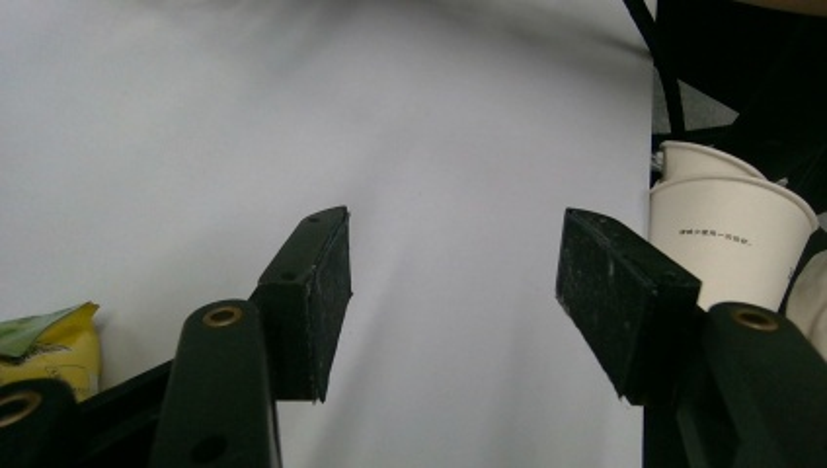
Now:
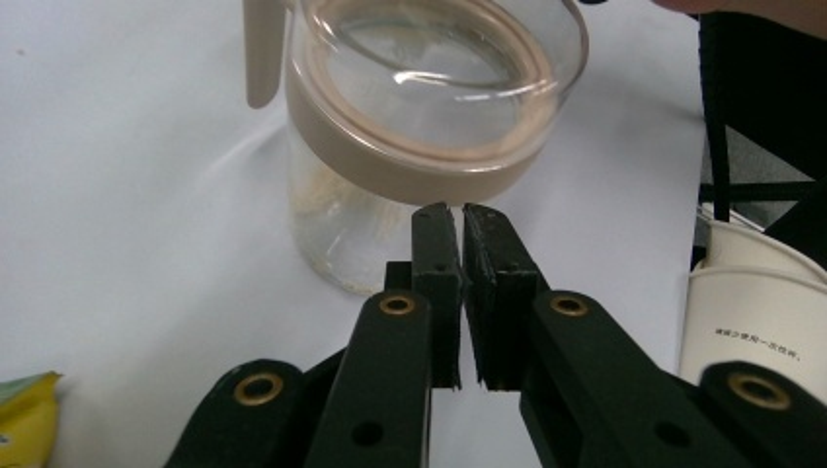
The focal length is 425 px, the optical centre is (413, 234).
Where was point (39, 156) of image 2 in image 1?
[33, 112]
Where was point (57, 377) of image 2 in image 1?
[94, 308]
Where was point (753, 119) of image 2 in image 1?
[697, 69]
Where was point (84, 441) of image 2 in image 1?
[130, 364]
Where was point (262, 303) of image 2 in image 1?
[274, 234]
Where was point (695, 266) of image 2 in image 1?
[654, 184]
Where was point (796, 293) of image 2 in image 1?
[743, 190]
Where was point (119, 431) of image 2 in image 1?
[160, 354]
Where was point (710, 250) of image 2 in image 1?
[667, 168]
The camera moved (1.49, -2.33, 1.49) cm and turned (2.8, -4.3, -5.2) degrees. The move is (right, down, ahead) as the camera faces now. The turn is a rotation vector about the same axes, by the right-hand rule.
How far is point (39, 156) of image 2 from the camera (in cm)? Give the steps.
Same point in image 1: (33, 112)
Lens distortion: small
With the camera's turn undone = (33, 112) rotated by (-2.8, 4.3, 5.2) degrees = (102, 111)
Shift in x = 102 - 39 = 63 px
Pixels from centre = 102 - 413 = -311 px
Depth = (focal length * move right - pixels from centre * move ahead) / shift = (425 * 1.49 - (-311) * 1.49) / 63 = (633.25 - (-463.39)) / 63 = 1096.64 / 63 = 17.4 cm
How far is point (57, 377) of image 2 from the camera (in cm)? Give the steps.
Same point in image 1: (94, 308)
Lens distortion: small
With the camera's turn undone = (94, 308) rotated by (-2.8, 4.3, 5.2) degrees = (133, 299)
Shift in y = 299 - 377 = -78 px
Pixels from centre = 299 - 234 = 65 px
Depth = (focal length * move down - pixels from centre * move ahead) / shift = (425 * (-2.33) - 65 * 1.49) / (-78) = (-990.25 - 96.85) / (-78) = -1087.1 / (-78) = 13.9 cm
